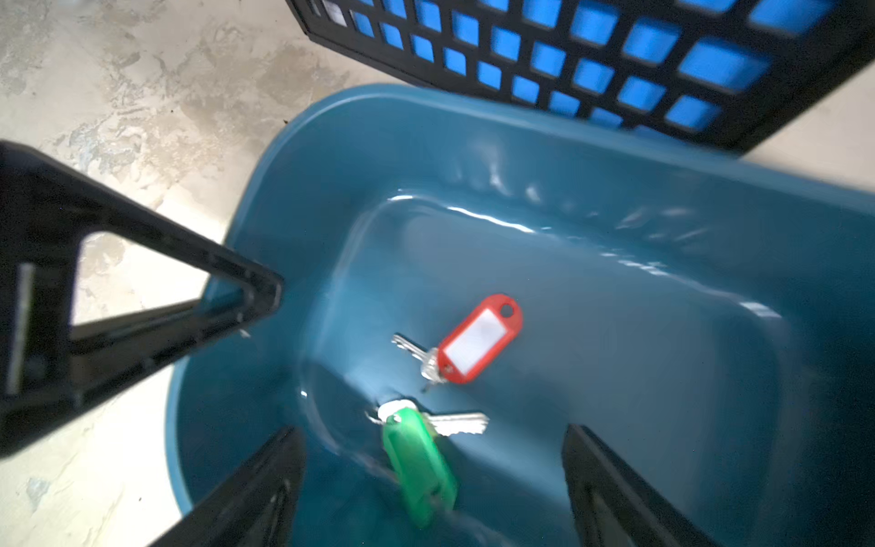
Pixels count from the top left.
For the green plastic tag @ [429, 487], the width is 24 mm.
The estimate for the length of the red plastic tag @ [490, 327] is 52 mm.
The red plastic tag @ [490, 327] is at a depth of 159 mm.
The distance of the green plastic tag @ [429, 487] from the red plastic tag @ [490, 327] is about 77 mm.
